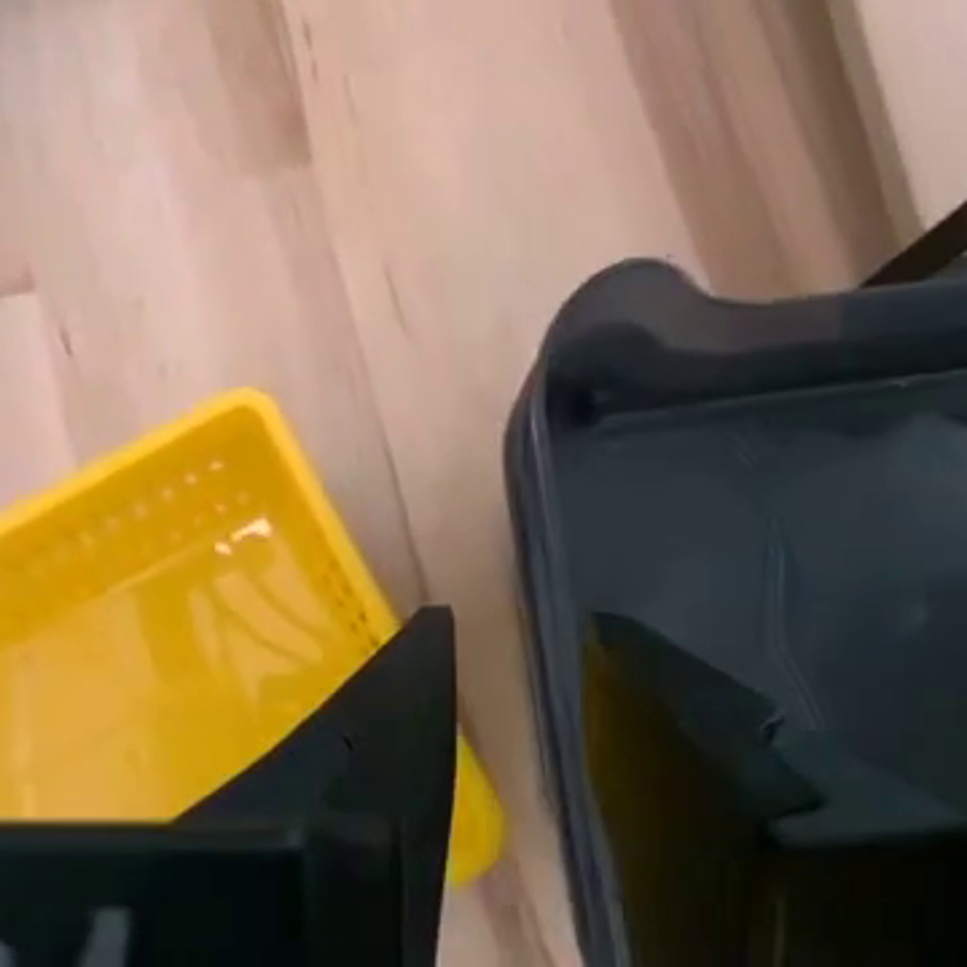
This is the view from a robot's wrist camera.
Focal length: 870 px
Question: Looking at the image, does the dark grey basket at pixel [882, 538] sit to the right of the end effector? True or false?
Answer: true

Question: how far in front of the tool tip is the dark grey basket at pixel [882, 538], along the approach
[metres]
Answer: 0.142

